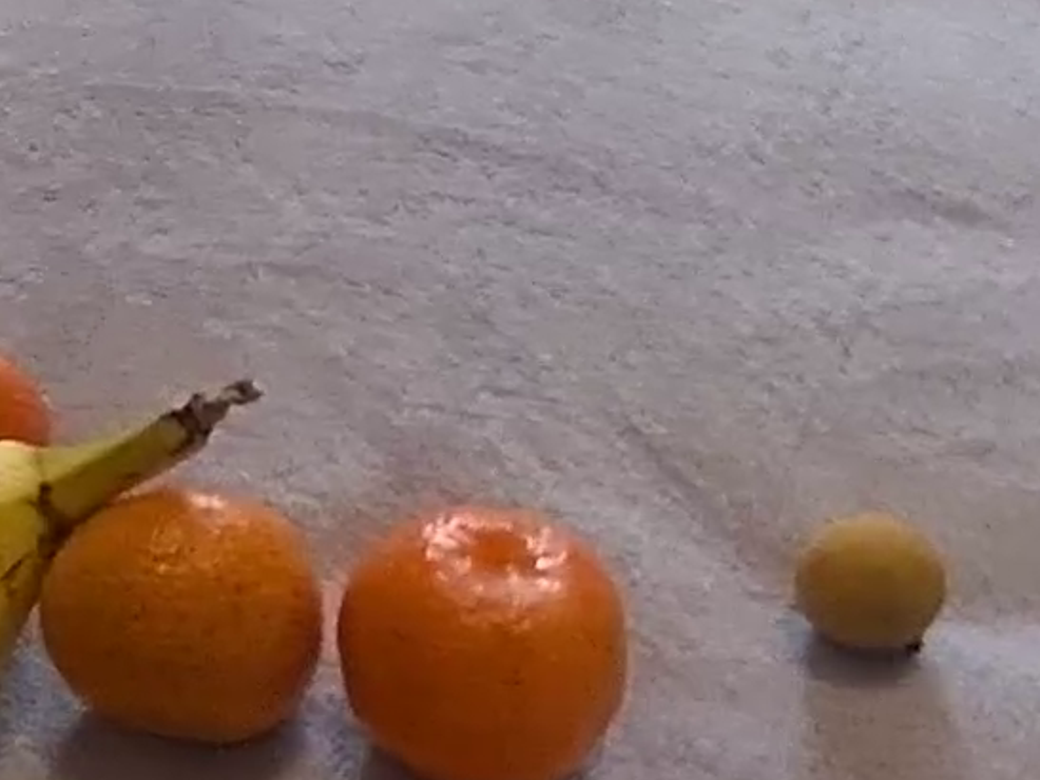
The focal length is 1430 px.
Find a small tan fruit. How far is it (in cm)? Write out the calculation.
Position in the image: (867, 575)
Endpoints: (795, 584), (947, 584)
Span in the image = 947 − 795 = 152 px
Real span ≈ 2.7 cm
Distance from the camera = focal length × real span ÷ span in the image = 1430 × 2.7 ÷ 152 = 25.4 cm
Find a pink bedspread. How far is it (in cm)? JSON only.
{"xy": [719, 10], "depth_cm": 39.2}
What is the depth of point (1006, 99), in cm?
36.6
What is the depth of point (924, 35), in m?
0.39
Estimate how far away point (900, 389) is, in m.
0.29
